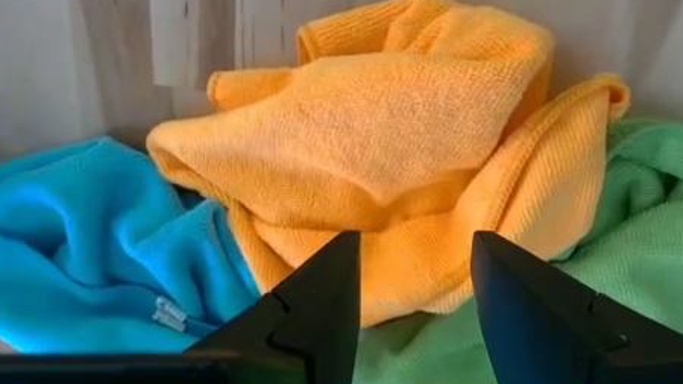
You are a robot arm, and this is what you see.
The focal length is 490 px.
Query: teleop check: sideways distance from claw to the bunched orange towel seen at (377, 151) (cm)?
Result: left 1.2 cm
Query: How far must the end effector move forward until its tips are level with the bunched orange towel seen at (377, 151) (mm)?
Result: 98 mm
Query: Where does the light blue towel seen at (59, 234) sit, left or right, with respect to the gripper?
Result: left
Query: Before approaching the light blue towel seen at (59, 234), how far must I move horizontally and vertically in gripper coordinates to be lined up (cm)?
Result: left 18.4 cm and down 6.8 cm
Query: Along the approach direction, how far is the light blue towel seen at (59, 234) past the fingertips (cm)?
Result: 13.9 cm
